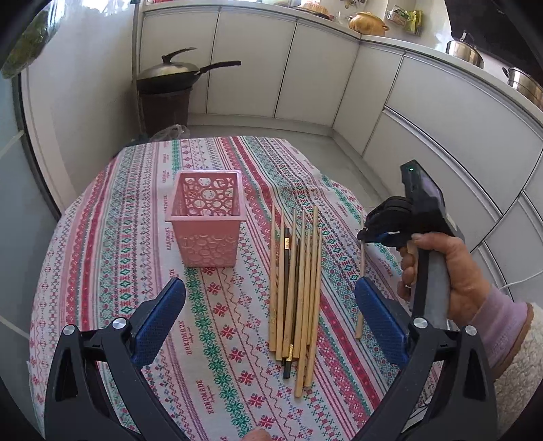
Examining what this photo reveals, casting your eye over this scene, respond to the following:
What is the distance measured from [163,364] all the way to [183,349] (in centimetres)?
3.0

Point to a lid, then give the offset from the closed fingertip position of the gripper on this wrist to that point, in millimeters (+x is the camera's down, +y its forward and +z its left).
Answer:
[169, 68], offset (-652, 468, 409)

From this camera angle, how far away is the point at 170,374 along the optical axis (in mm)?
153

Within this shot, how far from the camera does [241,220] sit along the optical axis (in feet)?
0.618

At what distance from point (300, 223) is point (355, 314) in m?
0.167

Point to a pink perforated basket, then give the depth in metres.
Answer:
(207,221), 0.181 metres

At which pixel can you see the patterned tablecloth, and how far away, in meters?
(217, 339), 0.195 meters

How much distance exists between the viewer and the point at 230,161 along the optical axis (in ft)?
1.353

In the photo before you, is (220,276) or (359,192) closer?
(220,276)

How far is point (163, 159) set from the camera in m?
0.384

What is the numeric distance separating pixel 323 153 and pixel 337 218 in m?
0.877

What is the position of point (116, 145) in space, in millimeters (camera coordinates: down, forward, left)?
(-336, 682, 678)

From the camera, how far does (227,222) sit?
18.8 cm

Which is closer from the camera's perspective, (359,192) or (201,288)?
(201,288)

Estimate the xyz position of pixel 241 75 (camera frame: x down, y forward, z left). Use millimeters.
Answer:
(-776, 907, 161)

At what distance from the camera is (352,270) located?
291 millimetres

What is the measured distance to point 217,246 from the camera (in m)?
0.218

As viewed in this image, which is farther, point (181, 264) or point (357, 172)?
point (357, 172)

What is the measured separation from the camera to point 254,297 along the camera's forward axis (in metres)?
0.238

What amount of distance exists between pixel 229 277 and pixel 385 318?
0.680ft
